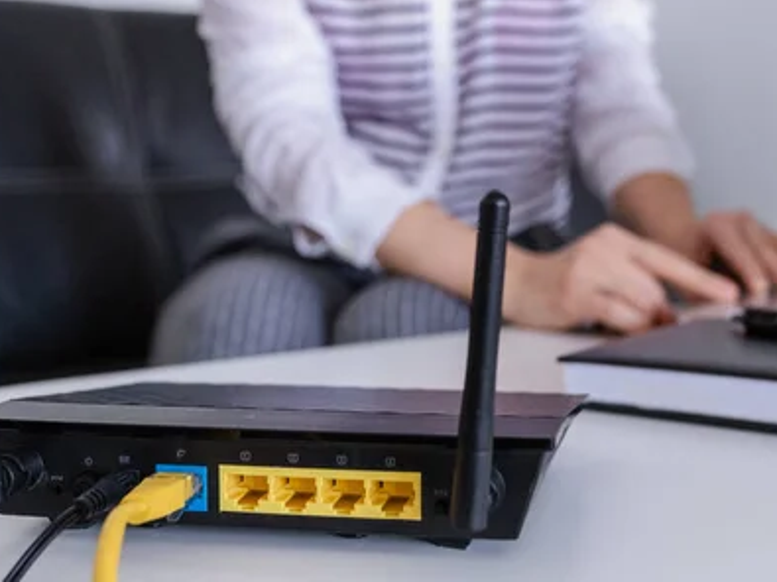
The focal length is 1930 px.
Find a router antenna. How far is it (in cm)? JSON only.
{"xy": [482, 368], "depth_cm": 68.8}
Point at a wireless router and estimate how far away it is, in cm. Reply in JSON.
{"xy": [270, 435], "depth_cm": 72.4}
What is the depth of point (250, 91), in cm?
141.4
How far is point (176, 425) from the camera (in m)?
0.73
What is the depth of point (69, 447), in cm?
73.4
